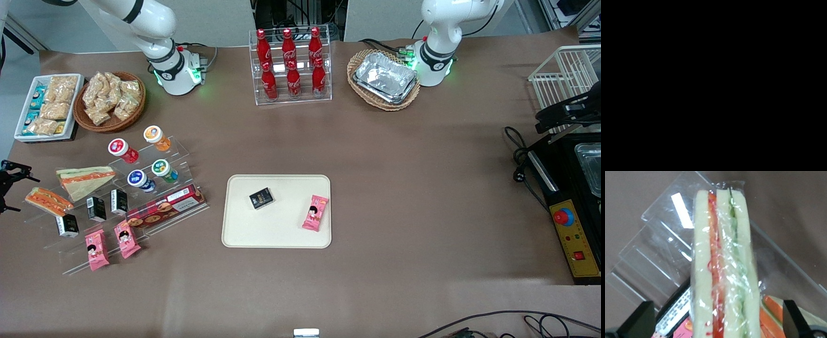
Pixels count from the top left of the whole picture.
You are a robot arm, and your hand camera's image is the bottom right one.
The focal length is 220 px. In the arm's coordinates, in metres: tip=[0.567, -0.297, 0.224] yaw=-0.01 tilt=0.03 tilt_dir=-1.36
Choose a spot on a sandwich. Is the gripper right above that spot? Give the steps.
Sandwich: pixel (723, 284)
Going straight down, the gripper lands at: (721, 298)
Gap right in the image: about 0.002 m
Gap up in the image: about 0.007 m
Image right, in the arm's axes = (cos(yaw), sin(yaw)) = (cos(-0.01), sin(-0.01)) = (1.000, -0.010)
Image up, in the arm's axes = (-sin(yaw), cos(yaw)) = (0.010, 1.000)
Move = gap right * image right + gap up * image up = 0.002 * (1.000, -0.010) + 0.007 * (0.010, 1.000) = (0.002, 0.007) m
New position = tip + move = (0.567, -0.297) + (0.002, 0.007) = (0.569, -0.290) m
Distance to move = sqrt(0.002^2 + 0.007^2) = 0.007 m
Lined up (within 0.02 m)? 0.007 < 0.02, so yes
